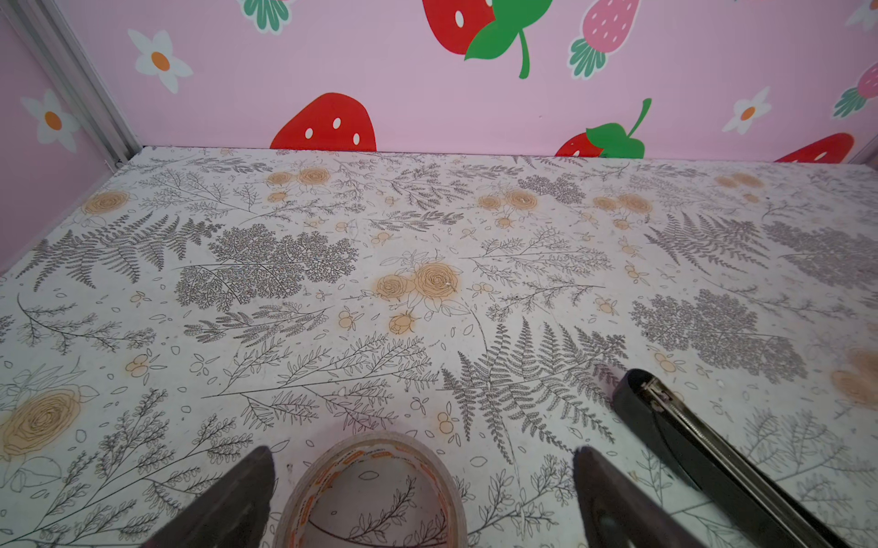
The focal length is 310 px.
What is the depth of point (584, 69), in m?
0.42
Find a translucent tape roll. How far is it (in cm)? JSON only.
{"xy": [394, 453], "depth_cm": 18.2}
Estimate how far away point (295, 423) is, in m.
0.20
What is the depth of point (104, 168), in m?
0.42
